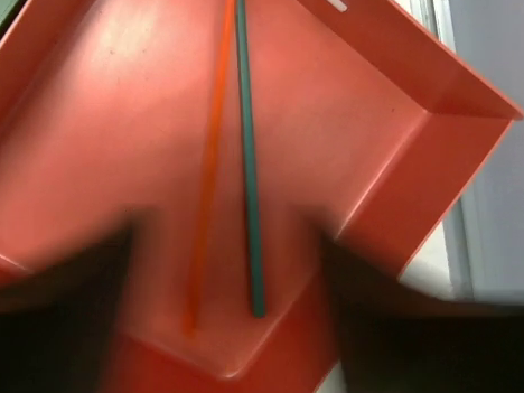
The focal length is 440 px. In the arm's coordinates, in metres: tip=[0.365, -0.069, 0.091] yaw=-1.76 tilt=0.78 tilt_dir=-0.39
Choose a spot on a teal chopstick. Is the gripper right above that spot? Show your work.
Teal chopstick: pixel (245, 113)
Spot straight below the gripper: (202, 178)
Error right in the image ≈ 0.022 m
Error up in the image ≈ 0.034 m
Image right, in the arm's axes = (cos(yaw), sin(yaw)) = (cos(-1.76), sin(-1.76)) = (-0.188, -0.982)
Image up, in the arm's axes = (-sin(yaw), cos(yaw)) = (0.982, -0.188)
Move = error right × image right + error up × image up = 0.022 × (-0.188, -0.982) + 0.034 × (0.982, -0.188) = (0.029, -0.028) m
Goal = tip + move = (0.365, -0.069) + (0.029, -0.028) = (0.394, -0.097) m
Distance to move = √(0.029² + (-0.028)²) = 0.040 m
Lined up (within 0.02 m)? 0.040 ≥ 0.02, so no
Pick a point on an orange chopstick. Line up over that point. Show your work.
Orange chopstick: pixel (215, 113)
Spot straight below the gripper: (202, 178)
Error right in the image ≈ 0.007 m
Error up in the image ≈ 0.033 m
Image right, in the arm's axes = (cos(yaw), sin(yaw)) = (cos(-1.76), sin(-1.76)) = (-0.188, -0.982)
Image up, in the arm's axes = (-sin(yaw), cos(yaw)) = (0.982, -0.188)
Move = error right × image right + error up × image up = 0.007 × (-0.188, -0.982) + 0.033 × (0.982, -0.188) = (0.031, -0.013) m
Goal = tip + move = (0.365, -0.069) + (0.031, -0.013) = (0.396, -0.082) m
Distance to move = √(0.031² + (-0.013)²) = 0.034 m
Lined up before the move (within 0.02 m)? 0.034 ≥ 0.02, so no
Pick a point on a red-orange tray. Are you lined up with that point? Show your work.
Red-orange tray: pixel (110, 113)
Spot straight below the gripper: (202, 178)
Error right in the image ≈ -0.044 m
Error up in the image ≈ 0.033 m
Image right, in the arm's axes = (cos(yaw), sin(yaw)) = (cos(-1.76), sin(-1.76)) = (-0.188, -0.982)
Image up, in the arm's axes = (-sin(yaw), cos(yaw)) = (0.982, -0.188)
Move = error right × image right + error up × image up = -0.044 × (-0.188, -0.982) + 0.033 × (0.982, -0.188) = (0.041, 0.037) m
Goal = tip + move = (0.365, -0.069) + (0.041, 0.037) = (0.406, -0.032) m
Distance to move = √(0.041² + 0.037²) = 0.055 m
Lined up (within 0.02 m)? 0.055 ≥ 0.02, so no
